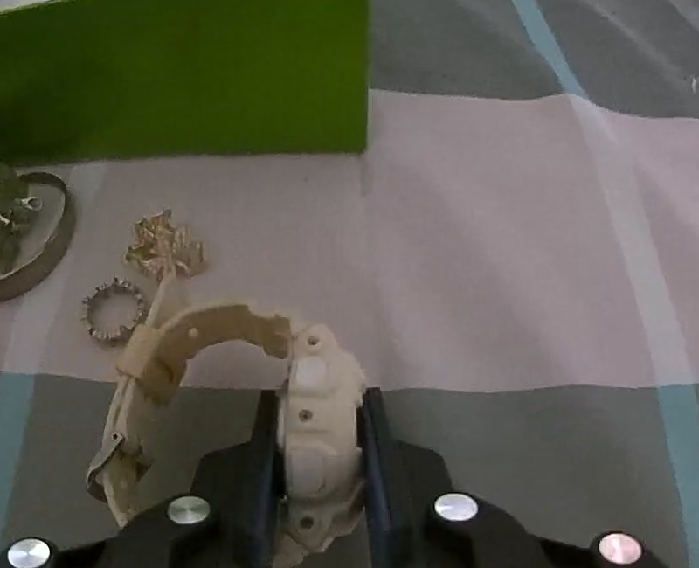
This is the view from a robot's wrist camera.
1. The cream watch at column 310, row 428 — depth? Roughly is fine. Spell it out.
Ten centimetres.
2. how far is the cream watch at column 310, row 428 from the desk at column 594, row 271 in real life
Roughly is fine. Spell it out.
Twelve centimetres.
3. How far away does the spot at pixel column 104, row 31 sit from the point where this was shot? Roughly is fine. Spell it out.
Fourteen centimetres.
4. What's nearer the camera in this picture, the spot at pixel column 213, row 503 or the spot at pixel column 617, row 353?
The spot at pixel column 213, row 503.
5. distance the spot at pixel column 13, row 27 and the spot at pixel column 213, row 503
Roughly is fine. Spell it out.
Sixteen centimetres.
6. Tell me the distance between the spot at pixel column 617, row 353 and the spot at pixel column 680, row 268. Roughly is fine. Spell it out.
Five centimetres.
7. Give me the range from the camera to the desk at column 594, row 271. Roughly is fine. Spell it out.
Seventeen centimetres.
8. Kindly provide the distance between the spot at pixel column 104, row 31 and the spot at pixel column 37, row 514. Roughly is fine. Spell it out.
Fifteen centimetres.
